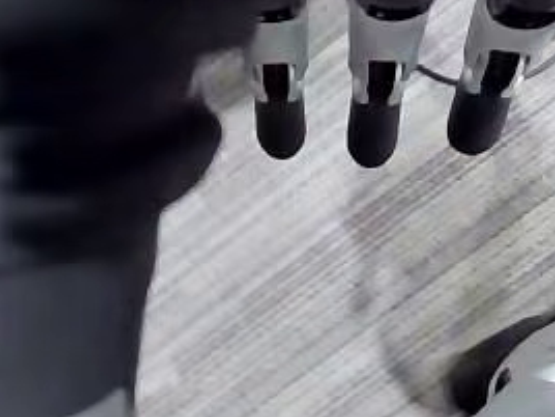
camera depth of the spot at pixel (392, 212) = 59.1 cm
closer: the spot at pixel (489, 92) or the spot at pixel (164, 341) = The spot at pixel (489, 92)
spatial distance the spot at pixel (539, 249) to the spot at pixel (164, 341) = 35.6 cm
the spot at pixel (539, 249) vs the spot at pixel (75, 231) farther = The spot at pixel (539, 249)
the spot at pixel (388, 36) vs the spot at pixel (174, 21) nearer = The spot at pixel (174, 21)
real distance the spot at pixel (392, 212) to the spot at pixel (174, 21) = 54.6 cm
